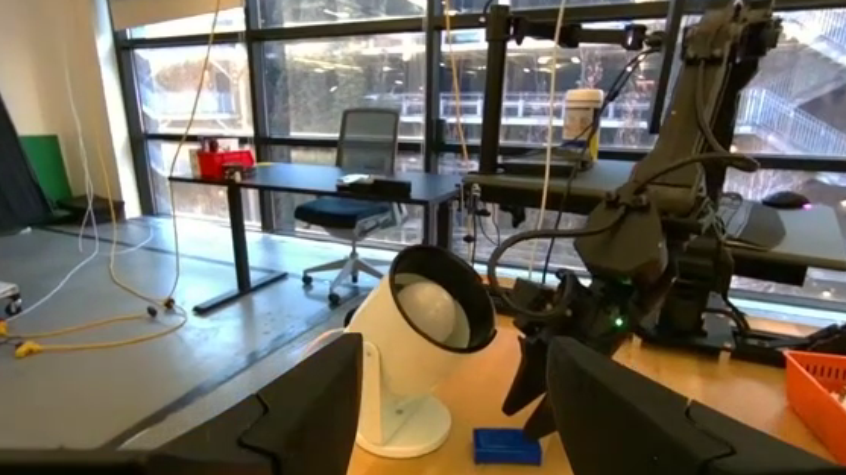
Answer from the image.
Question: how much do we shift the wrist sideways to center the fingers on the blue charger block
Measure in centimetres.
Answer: 7.7 cm right

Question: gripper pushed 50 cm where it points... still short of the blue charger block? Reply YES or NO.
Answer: NO

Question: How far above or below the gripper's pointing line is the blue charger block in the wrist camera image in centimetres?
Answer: 25.6 cm down

